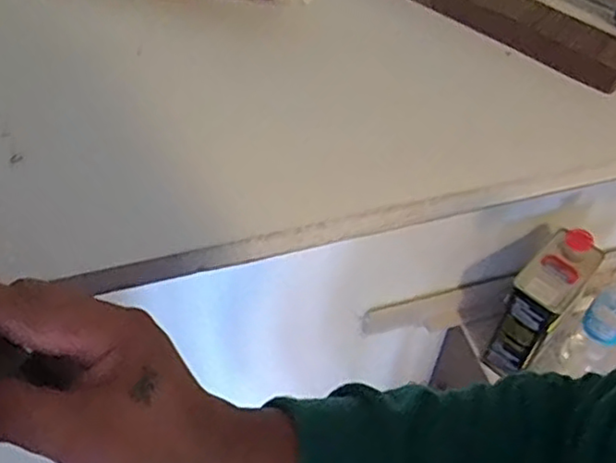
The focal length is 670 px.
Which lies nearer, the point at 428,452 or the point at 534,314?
the point at 428,452

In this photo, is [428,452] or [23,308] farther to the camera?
[428,452]

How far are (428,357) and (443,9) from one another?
905 millimetres

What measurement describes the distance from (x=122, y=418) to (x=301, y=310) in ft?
3.016

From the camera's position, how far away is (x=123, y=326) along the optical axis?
0.954 feet

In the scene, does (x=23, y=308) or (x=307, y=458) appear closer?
(x=23, y=308)

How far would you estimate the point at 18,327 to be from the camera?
10.88 inches

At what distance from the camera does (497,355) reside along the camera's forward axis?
1.142 metres

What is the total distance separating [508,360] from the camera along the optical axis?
44.79 inches

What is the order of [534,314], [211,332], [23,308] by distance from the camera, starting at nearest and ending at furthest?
[23,308], [534,314], [211,332]

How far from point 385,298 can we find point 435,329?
0.424ft

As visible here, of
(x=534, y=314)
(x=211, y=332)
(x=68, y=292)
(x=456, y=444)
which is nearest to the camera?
(x=68, y=292)

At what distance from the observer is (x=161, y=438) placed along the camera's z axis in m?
0.277

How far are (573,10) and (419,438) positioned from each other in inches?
13.42

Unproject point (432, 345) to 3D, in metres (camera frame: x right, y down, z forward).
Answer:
(0.238, 0.216, 1.264)

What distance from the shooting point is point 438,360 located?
1298mm

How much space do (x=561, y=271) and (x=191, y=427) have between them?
86.7cm

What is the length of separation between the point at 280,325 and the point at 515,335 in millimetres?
407

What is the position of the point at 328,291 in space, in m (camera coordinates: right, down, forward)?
(0.037, 0.105, 1.171)

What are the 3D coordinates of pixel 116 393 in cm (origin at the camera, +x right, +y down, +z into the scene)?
(-7.6, 6.4, 27.3)

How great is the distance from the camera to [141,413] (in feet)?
0.896

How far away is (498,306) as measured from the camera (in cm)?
121.0

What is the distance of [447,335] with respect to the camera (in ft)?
4.111
